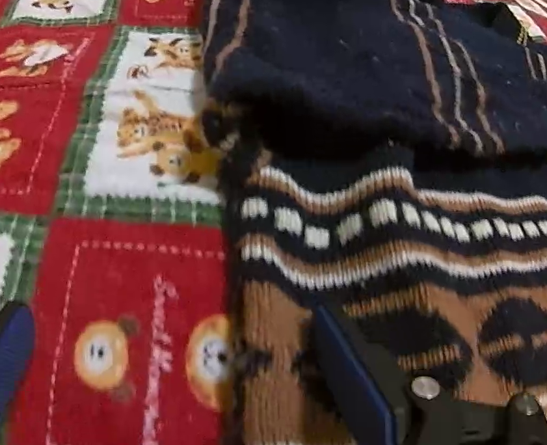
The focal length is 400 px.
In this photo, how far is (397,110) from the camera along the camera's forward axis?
0.16 metres

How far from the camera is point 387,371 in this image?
0.286ft

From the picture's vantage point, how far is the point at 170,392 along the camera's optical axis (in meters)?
0.11

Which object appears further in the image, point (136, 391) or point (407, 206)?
point (407, 206)

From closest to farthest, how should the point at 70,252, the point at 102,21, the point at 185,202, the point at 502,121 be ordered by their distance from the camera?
the point at 70,252 → the point at 185,202 → the point at 502,121 → the point at 102,21

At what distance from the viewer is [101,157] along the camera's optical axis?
0.500 feet

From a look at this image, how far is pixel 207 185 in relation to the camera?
154mm

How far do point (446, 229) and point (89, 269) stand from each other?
0.13 metres

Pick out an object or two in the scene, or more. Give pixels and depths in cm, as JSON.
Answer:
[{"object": "bed", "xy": [117, 310], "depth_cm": 11.8}]

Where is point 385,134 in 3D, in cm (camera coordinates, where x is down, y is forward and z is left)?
(-3.4, 15.4, -4.6)

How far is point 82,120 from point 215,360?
0.404 ft

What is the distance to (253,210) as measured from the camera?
0.13 metres

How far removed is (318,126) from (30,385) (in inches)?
5.25

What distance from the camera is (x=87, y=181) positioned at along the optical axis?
14.4cm

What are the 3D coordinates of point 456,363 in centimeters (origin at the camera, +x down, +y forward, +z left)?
(4.3, 10.9, -5.9)

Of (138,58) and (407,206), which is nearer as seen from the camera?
(407,206)

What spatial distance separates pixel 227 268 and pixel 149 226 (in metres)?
0.03

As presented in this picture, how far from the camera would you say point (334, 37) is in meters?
0.20
